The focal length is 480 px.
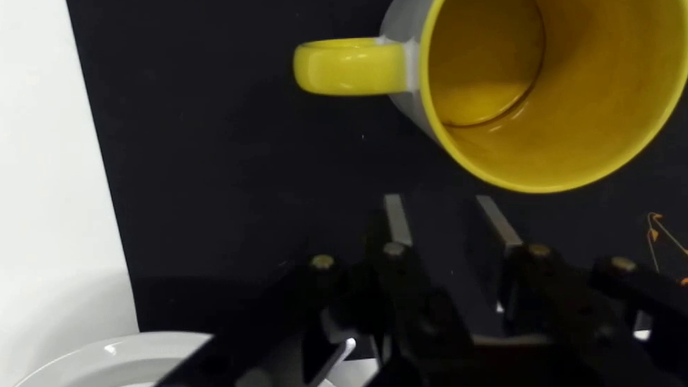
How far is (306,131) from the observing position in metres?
0.24

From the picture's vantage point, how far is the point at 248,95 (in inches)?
9.14

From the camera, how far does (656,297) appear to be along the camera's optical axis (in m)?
0.11

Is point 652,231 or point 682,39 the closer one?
point 682,39

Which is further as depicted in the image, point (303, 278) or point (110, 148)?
point (110, 148)

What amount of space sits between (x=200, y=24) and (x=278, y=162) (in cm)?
7.6

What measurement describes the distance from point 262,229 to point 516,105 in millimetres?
145

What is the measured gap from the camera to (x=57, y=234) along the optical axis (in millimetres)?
253

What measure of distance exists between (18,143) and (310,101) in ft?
0.47

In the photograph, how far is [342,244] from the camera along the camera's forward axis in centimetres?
26.6

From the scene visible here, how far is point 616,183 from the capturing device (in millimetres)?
264

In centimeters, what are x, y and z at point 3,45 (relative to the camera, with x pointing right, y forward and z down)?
(-15.6, 21.6, -6.8)

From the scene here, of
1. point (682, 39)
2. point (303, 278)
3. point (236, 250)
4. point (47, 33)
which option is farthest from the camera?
point (236, 250)

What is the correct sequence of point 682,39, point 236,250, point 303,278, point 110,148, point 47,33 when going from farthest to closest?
1. point 236,250
2. point 110,148
3. point 47,33
4. point 682,39
5. point 303,278

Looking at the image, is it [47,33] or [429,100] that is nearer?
[429,100]

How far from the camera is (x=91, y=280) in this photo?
0.26 metres

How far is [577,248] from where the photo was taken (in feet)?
0.91

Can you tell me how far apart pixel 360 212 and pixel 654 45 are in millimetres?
152

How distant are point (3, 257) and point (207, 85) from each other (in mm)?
145

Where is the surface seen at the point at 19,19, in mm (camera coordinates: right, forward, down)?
(-146, 213, -79)

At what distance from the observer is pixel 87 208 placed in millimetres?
249

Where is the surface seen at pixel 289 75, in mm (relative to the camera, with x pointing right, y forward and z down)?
(-26, 230, -58)

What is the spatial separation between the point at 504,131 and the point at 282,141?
0.352 ft
